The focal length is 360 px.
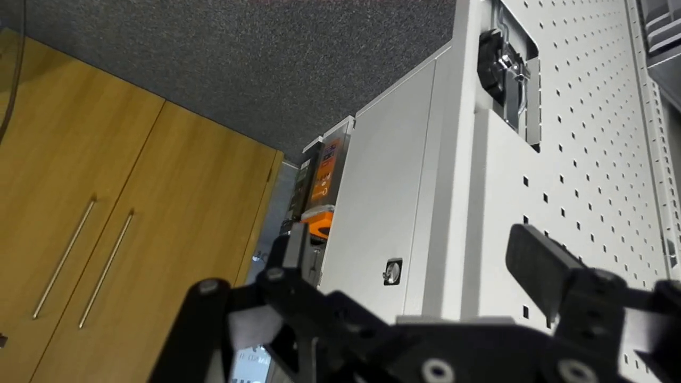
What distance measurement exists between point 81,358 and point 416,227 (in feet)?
6.19

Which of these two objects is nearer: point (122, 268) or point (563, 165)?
point (563, 165)

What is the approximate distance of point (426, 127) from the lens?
144.3 centimetres

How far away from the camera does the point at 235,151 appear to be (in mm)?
2588

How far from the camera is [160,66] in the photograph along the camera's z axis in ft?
6.92

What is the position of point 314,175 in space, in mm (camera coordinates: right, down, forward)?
(-128, -99, 2277)

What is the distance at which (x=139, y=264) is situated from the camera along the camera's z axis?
7.004 feet

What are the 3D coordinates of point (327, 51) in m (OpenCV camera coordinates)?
(-0.037, -0.669, 1.742)

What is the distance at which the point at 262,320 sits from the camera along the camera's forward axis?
11.3 cm

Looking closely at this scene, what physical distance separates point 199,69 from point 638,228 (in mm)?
2085

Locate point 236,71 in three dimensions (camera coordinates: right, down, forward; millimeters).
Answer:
(-544, -660, 2008)

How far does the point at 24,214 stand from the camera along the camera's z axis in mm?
1903

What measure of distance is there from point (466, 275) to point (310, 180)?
6.745 ft

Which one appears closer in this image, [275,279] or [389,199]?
[275,279]

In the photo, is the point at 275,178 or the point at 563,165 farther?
the point at 275,178

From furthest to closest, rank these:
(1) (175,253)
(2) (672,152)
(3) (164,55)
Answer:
(1) (175,253) → (3) (164,55) → (2) (672,152)

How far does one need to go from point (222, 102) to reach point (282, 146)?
537mm

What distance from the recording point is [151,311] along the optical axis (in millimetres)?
2119

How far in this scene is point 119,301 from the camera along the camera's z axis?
2.05 meters

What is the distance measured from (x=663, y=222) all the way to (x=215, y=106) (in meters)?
2.28

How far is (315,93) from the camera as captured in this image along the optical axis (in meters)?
2.05

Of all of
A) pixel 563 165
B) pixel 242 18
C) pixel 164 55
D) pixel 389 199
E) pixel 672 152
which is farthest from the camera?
pixel 164 55

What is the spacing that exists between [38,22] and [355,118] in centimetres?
178.6
